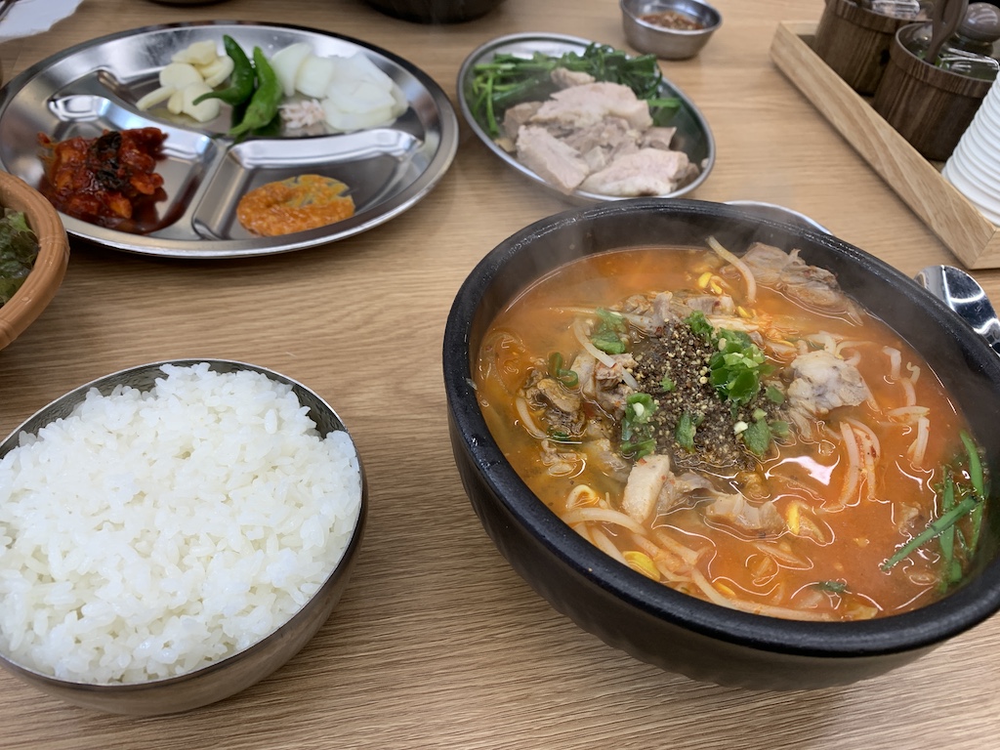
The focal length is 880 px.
In the real scene, the wooden condiment holder @ column 926, row 99 and the red seasoned side dish @ column 103, row 174 are separated by 450 millimeters, point to point.
Between the boiled pork slice @ column 594, row 106 and the green leafy vegetable @ column 539, row 83, the distance is 55 millimeters.
In camera coordinates, the green leafy vegetable @ column 539, row 83 has a depth of 556 millimeters.
